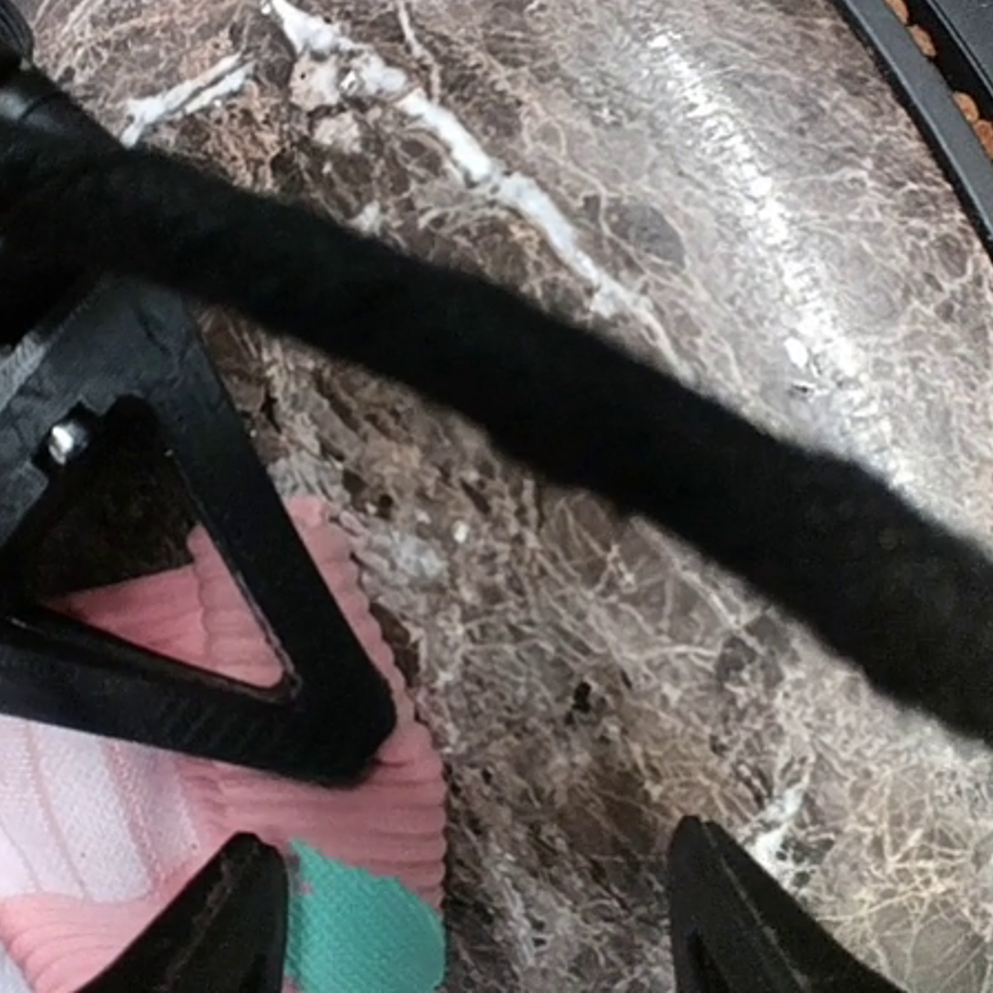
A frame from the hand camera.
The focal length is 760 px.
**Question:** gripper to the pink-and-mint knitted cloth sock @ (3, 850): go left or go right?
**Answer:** Left

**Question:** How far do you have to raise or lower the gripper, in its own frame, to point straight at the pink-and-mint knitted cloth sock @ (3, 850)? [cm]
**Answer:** Down: 2.0 cm

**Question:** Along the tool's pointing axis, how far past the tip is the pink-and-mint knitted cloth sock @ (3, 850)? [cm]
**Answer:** Roughly 0.7 cm

